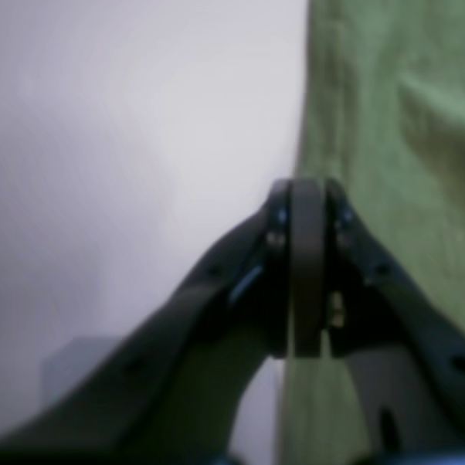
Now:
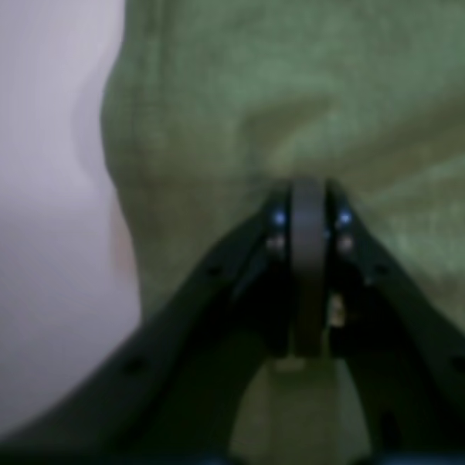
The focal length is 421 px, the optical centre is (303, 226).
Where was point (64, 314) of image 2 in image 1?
hidden
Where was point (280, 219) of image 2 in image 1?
on the gripper
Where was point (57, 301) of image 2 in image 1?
hidden
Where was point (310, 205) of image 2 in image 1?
on the gripper
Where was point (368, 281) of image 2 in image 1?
on the gripper
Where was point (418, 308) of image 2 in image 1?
on the gripper
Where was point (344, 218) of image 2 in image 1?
on the gripper
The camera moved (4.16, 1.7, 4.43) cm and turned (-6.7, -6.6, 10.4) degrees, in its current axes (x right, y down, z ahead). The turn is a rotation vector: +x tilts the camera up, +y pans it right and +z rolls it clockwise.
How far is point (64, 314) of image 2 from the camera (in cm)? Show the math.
Same point in image 1: hidden, so can't triangulate
Depth ≈ 14.1 cm
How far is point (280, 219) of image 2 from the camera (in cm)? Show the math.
Same point in image 1: it moves with the camera, so can't triangulate
Depth ≈ 10.1 cm
